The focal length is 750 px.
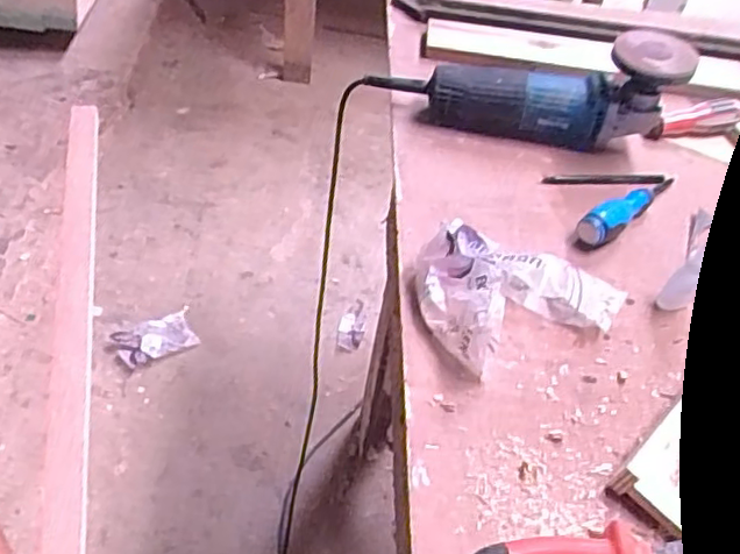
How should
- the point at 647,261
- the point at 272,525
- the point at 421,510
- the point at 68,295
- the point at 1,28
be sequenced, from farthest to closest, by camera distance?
the point at 1,28 > the point at 272,525 > the point at 647,261 > the point at 68,295 > the point at 421,510

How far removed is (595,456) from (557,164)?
0.343m

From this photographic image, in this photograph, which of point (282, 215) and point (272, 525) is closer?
point (272, 525)

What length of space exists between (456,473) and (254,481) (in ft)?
3.281

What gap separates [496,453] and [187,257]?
1424mm

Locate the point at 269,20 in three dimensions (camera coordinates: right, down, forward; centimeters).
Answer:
(-33.8, -86.1, 250.7)

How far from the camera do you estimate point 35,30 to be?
2.331m

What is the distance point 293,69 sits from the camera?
244.6cm

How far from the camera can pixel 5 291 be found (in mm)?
1757

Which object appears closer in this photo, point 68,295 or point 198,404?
point 68,295

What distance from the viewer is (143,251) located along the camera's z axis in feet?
6.145

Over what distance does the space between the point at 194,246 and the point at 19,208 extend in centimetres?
46.7

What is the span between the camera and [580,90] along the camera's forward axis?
0.771 m

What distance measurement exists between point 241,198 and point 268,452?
29.65 inches

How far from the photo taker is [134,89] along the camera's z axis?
2.335 metres

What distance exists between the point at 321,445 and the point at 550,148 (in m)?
0.923

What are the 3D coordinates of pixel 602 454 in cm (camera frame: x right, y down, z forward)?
(17.6, 13.4, 56.6)

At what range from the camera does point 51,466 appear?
0.506m

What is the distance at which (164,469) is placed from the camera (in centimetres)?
145.6

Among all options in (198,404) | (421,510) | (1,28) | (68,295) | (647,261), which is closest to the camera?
(421,510)

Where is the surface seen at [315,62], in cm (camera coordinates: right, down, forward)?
(-17.6, -70.0, 243.6)

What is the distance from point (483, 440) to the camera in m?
0.564

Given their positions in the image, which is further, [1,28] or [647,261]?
[1,28]
